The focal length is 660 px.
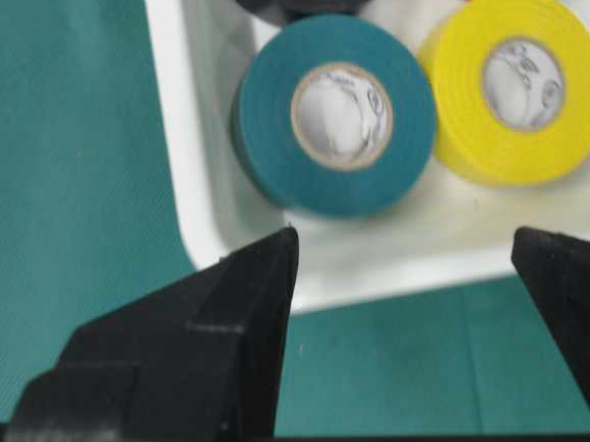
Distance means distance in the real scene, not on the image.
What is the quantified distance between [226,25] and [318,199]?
7.3cm

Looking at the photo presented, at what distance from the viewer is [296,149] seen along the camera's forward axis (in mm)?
225

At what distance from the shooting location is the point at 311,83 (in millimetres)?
229

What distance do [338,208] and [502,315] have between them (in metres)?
0.09

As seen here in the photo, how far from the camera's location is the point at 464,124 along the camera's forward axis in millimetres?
241

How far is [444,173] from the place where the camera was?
25.9 cm

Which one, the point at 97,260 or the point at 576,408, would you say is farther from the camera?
the point at 576,408

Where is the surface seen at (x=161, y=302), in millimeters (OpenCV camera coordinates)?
(-20, 12, 99)

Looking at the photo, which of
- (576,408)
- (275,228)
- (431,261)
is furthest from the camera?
(576,408)

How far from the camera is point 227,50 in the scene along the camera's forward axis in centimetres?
23.9

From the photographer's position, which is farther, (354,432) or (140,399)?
(354,432)

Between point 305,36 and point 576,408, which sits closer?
point 305,36

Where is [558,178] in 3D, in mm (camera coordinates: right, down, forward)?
(108, -17, 271)

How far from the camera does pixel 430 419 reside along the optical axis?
25.2 centimetres

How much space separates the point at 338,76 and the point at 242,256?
125 millimetres

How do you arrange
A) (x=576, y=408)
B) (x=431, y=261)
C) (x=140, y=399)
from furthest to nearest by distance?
(x=576, y=408)
(x=431, y=261)
(x=140, y=399)

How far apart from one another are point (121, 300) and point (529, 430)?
0.17m

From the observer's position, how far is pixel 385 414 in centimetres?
24.8

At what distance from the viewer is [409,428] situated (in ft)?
0.82

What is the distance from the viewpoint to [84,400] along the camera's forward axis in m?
0.07

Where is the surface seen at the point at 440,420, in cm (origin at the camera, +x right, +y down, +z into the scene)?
(5.6, 7.6, 25.3)

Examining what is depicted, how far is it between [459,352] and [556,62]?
11.7 cm

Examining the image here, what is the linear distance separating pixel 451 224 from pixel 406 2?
0.09m
